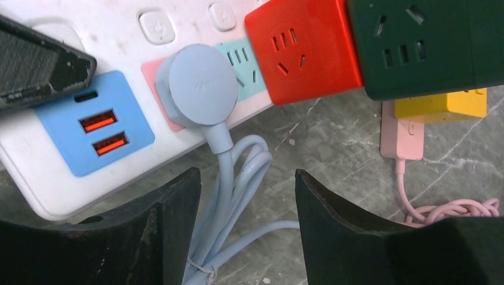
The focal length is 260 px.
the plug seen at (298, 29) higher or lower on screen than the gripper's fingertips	higher
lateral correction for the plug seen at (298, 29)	right
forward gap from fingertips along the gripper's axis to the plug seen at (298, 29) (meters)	0.049
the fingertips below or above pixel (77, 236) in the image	above
